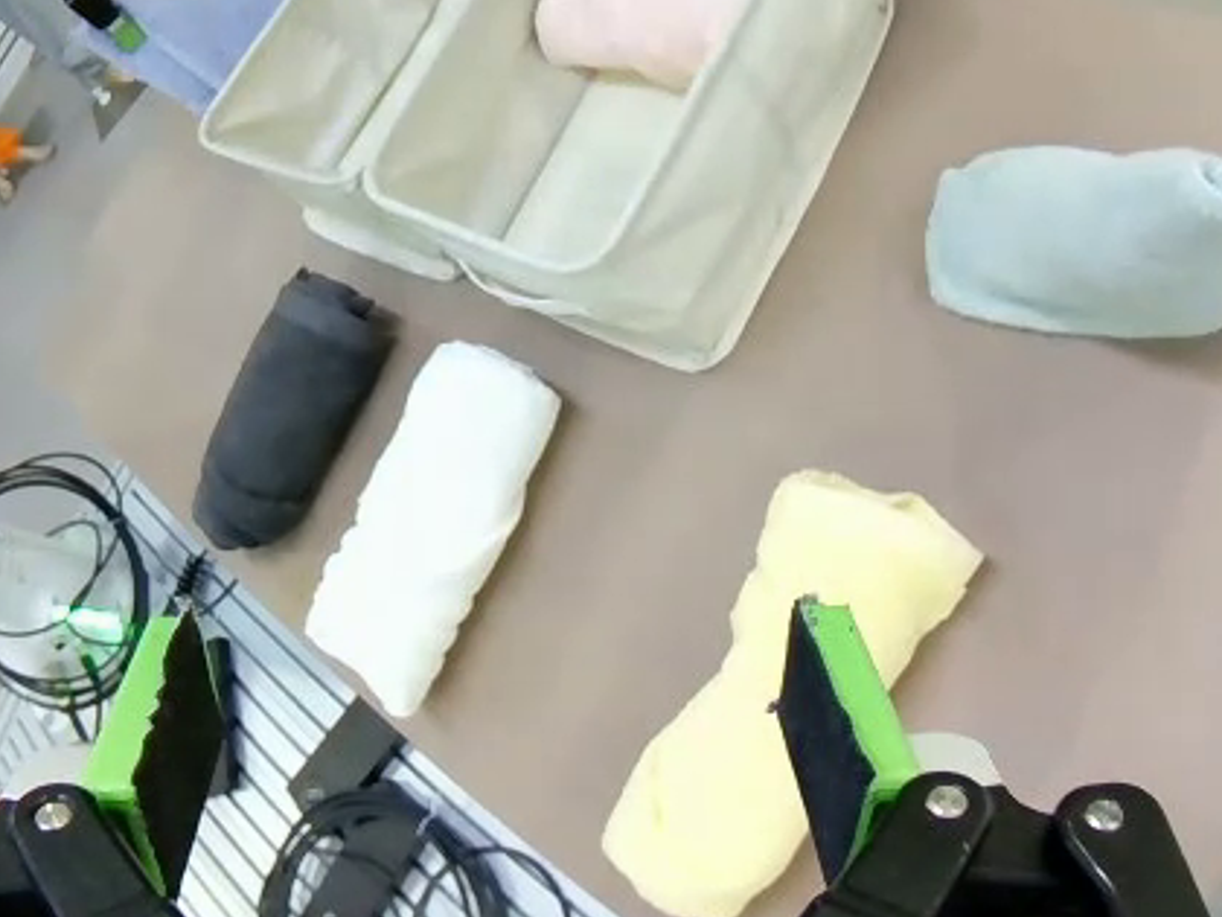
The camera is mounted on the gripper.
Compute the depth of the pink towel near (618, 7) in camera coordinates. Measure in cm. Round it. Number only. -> 63
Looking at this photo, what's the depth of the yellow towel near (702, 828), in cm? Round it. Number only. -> 44
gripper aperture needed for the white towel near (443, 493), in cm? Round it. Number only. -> 9
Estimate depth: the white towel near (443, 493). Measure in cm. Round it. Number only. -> 61
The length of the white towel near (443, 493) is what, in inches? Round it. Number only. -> 8
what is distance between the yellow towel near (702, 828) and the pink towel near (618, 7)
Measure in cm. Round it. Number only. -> 46
